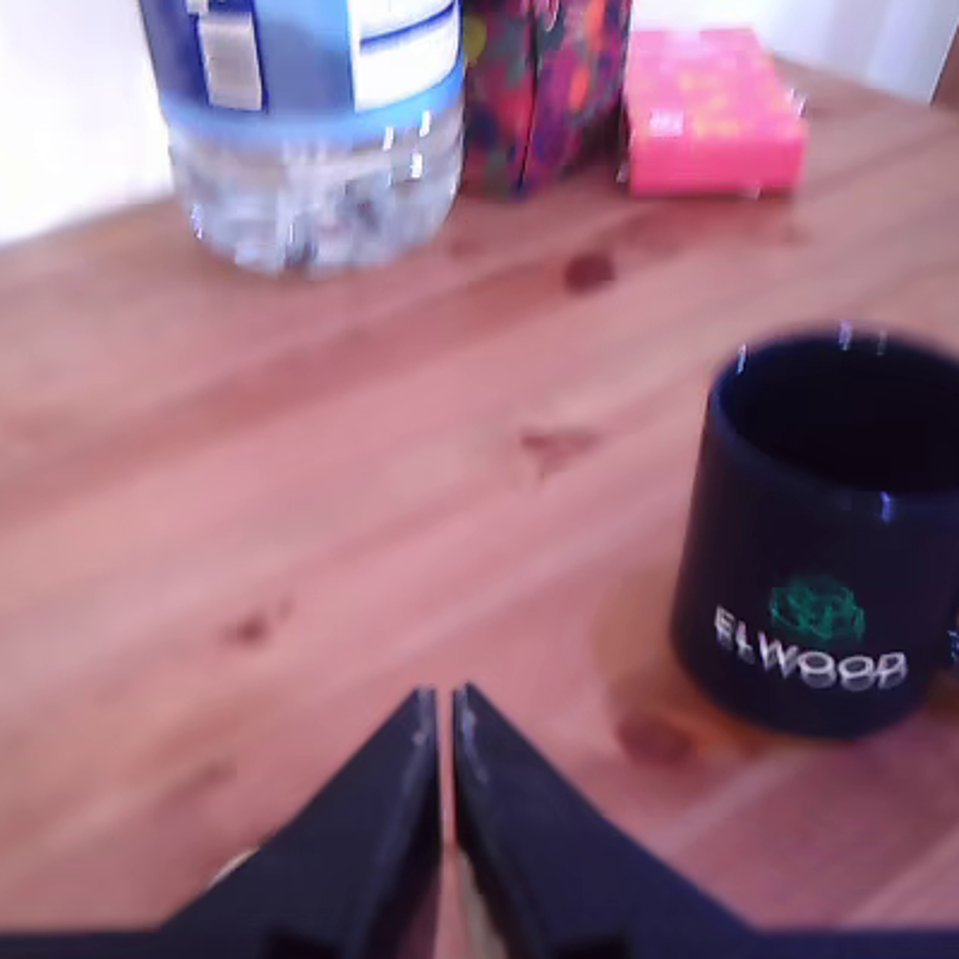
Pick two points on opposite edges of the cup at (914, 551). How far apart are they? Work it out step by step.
Physical size: about 11.0 cm
Edges: (884, 727), (948, 353)
Size in pixels = sqrt((948 - 884)^2 + (727 - 353)^2) = 379 px
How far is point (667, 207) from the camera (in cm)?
59.2
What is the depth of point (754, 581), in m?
0.30
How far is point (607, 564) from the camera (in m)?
0.39
